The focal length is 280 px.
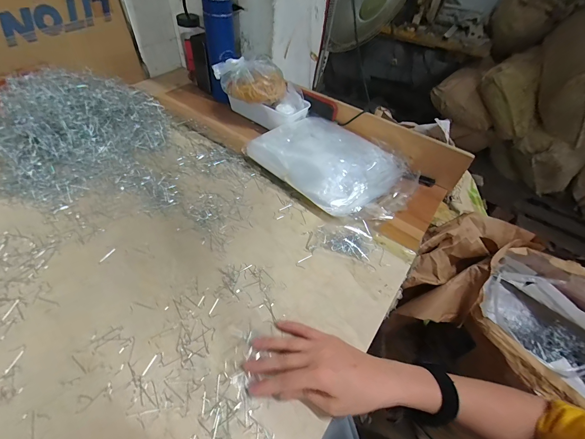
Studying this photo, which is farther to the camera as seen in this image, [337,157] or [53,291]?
[337,157]

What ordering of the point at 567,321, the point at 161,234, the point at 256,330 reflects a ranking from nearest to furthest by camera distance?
the point at 256,330 < the point at 161,234 < the point at 567,321

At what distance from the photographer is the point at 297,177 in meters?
0.51

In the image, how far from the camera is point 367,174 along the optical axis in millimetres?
503

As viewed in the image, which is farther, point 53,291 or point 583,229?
point 583,229

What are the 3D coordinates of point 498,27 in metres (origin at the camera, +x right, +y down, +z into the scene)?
(1.046, -0.976, 1.413)

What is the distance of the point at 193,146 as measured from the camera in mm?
598

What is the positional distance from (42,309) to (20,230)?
0.516 feet

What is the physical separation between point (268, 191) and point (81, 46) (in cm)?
53.0

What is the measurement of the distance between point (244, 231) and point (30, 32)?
1.837 ft

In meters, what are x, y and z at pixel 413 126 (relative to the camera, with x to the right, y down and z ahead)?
(0.431, -0.332, 0.992)

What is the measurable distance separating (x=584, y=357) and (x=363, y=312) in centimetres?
43.0

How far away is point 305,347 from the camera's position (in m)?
0.33

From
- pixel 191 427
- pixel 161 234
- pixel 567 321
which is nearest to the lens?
pixel 191 427

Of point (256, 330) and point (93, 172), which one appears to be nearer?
point (256, 330)

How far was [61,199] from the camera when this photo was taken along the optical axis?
46.6 cm

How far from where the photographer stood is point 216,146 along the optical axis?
23.74 inches

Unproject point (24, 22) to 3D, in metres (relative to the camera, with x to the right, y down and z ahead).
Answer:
(-0.494, -0.362, 0.512)

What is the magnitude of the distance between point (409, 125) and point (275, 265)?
83.4cm

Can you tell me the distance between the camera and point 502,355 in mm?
458

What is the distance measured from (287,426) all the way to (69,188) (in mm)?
502

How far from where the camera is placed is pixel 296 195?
0.52m

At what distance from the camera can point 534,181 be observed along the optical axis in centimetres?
131.8
